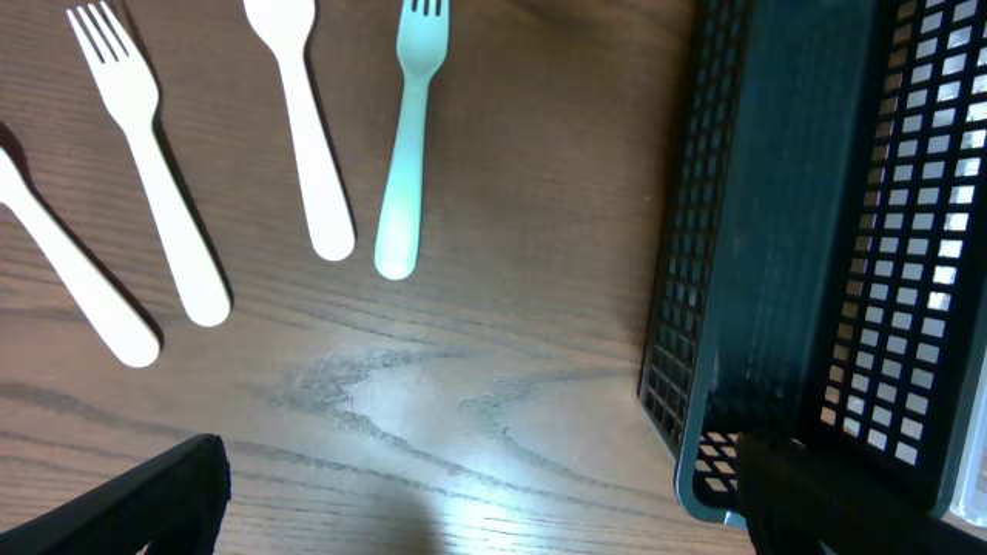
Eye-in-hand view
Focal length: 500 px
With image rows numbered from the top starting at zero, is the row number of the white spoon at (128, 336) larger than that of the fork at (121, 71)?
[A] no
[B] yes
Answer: [B] yes
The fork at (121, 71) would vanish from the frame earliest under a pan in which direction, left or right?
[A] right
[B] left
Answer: [A] right
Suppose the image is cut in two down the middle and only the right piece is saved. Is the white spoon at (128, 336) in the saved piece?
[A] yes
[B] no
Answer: [B] no
